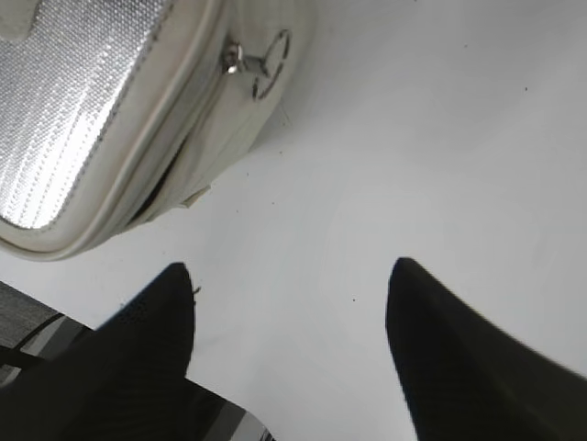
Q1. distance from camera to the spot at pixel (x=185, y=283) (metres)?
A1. 0.111m

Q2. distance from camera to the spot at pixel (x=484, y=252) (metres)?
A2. 0.274m

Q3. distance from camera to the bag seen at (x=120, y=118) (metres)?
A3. 0.144m

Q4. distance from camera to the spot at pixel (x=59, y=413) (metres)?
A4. 0.060m

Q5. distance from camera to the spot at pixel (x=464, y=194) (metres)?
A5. 0.267m

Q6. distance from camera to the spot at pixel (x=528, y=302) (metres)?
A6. 0.278m

